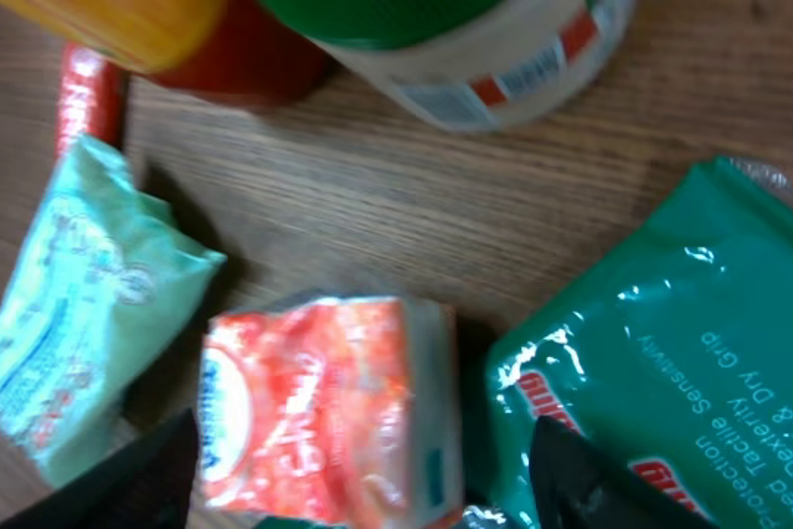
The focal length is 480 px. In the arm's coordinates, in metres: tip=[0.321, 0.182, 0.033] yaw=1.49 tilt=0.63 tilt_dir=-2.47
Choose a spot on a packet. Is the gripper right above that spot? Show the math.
Packet: pixel (112, 272)
Spot straight below the gripper: (387, 421)
Gap right in the image: about -0.104 m
Gap up in the image: about 0.033 m
Image right, in the arm's axes = (cos(yaw), sin(yaw)) = (cos(1.49), sin(1.49)) = (0.081, 0.997)
Image up, in the arm's axes = (-sin(yaw), cos(yaw)) = (-0.997, 0.081)
Move = gap right * image right + gap up * image up = -0.104 * (0.081, 0.997) + 0.033 * (-0.997, 0.081) = (-0.041, -0.101) m
Target = tip + move = (0.321, 0.182) + (-0.041, -0.101) = (0.280, 0.081) m
Distance to move = sqrt((-0.041)^2 + (-0.101)^2) = 0.109 m
Lined up (within 0.02 m)? 0.109 >= 0.02, so no
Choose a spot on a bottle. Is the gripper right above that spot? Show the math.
Bottle: pixel (210, 46)
Spot straight below the gripper: (387, 421)
Gap right in the image: about -0.042 m
Gap up in the image: about 0.088 m
Image right, in the arm's axes = (cos(yaw), sin(yaw)) = (cos(1.49), sin(1.49)) = (0.081, 0.997)
Image up, in the arm's axes = (-sin(yaw), cos(yaw)) = (-0.997, 0.081)
Move = gap right * image right + gap up * image up = -0.042 * (0.081, 0.997) + 0.088 * (-0.997, 0.081) = (-0.091, -0.035) m
Target = tip + move = (0.321, 0.182) + (-0.091, -0.035) = (0.230, 0.147) m
Distance to move = sqrt((-0.091)^2 + (-0.035)^2) = 0.097 m
Lined up (within 0.02 m)? 0.097 >= 0.02, so no
